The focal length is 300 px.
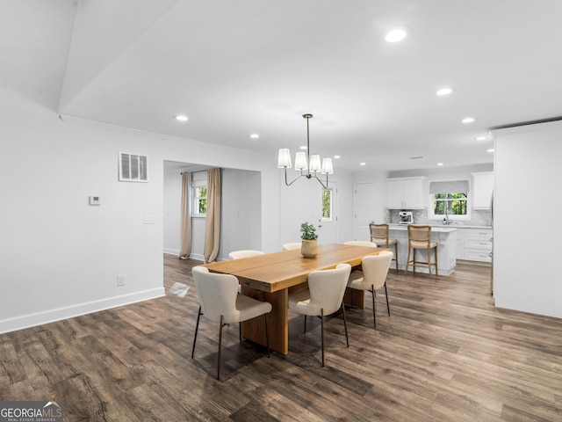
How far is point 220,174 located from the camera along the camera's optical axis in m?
7.05

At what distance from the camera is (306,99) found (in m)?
2.95

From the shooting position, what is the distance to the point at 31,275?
133 inches

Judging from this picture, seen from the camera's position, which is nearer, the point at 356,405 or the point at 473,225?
the point at 356,405

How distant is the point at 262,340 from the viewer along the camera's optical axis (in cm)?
291

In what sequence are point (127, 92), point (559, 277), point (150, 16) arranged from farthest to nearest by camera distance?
point (559, 277) → point (127, 92) → point (150, 16)

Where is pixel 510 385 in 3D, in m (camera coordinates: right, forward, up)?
(1.70, 2.24, -1.29)

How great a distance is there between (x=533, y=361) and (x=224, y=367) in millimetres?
2634

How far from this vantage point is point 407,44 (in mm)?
1935

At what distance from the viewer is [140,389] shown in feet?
7.21

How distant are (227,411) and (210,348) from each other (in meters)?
0.94

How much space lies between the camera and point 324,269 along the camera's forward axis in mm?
2875

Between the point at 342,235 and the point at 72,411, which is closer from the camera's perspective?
the point at 72,411

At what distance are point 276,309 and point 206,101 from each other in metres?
2.12

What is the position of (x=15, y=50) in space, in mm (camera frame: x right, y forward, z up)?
(-2441, 2773, 1472)

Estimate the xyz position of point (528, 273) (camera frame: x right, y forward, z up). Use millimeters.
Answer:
(3127, 3818, -794)

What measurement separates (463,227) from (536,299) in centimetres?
379

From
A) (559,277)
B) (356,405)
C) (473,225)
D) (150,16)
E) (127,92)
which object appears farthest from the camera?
(473,225)

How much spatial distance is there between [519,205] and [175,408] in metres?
4.38

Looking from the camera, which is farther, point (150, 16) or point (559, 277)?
point (559, 277)

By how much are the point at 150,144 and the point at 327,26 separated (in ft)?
11.1

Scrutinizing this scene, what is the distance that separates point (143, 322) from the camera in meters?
3.48

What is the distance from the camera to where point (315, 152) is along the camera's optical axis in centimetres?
571
